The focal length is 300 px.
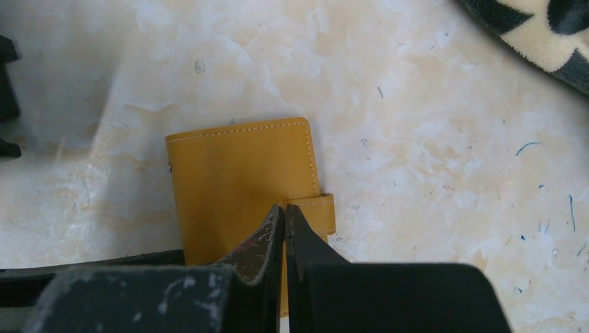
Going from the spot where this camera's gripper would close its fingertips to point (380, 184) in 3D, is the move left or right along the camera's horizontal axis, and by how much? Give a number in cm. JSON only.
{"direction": "right", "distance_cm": 5.6}

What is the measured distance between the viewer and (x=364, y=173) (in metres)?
0.18

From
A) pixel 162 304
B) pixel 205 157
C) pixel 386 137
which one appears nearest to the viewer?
pixel 162 304

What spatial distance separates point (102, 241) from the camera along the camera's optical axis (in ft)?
0.53

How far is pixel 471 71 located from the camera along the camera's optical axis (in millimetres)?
186

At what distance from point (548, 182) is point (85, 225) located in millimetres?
282

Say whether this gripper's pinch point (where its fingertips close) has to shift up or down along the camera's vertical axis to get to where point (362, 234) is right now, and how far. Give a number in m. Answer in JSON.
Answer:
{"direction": "down", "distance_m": 0.019}

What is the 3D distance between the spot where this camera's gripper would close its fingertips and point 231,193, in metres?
0.03

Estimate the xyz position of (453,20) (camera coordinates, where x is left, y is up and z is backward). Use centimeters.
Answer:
(-9.8, 9.2, -18.4)

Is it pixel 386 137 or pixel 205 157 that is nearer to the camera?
pixel 205 157

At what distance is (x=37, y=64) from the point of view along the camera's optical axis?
0.16 meters

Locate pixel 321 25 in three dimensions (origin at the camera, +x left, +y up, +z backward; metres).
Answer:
(-0.015, 0.083, -0.174)

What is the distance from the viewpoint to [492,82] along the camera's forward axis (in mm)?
188

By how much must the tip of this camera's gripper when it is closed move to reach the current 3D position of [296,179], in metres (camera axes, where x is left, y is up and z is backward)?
(-0.005, 0.015, -0.012)

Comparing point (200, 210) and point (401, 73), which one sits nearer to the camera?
point (200, 210)

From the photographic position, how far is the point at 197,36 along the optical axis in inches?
6.54

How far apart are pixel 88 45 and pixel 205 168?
93 millimetres

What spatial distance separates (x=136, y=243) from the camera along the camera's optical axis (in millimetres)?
164

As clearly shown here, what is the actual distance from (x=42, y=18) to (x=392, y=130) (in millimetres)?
201

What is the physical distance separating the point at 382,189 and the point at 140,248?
0.14 metres

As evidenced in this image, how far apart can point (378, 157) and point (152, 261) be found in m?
0.14

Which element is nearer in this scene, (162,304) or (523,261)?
(162,304)

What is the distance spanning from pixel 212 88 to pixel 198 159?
0.139ft

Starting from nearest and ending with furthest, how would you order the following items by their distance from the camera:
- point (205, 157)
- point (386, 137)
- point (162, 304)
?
1. point (162, 304)
2. point (205, 157)
3. point (386, 137)

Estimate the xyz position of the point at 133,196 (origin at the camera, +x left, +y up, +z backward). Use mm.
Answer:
(89, -16, -164)

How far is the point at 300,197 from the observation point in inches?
6.34

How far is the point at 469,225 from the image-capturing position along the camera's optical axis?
0.617 ft
